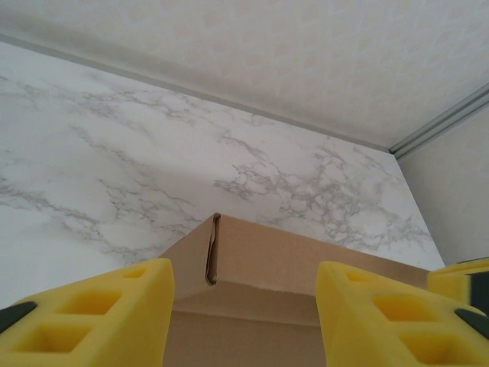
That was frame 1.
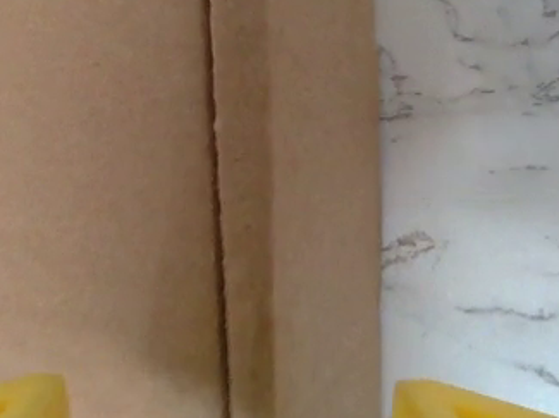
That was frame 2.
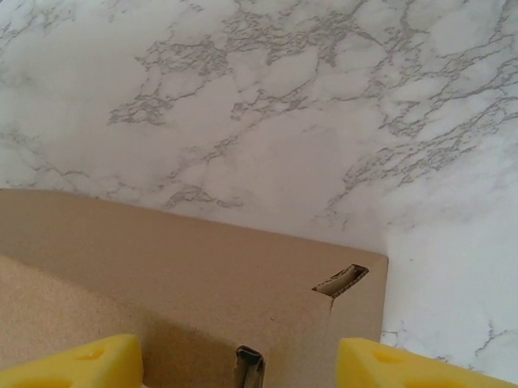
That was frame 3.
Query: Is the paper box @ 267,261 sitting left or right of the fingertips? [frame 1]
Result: Right
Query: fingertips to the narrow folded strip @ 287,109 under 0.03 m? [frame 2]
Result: No
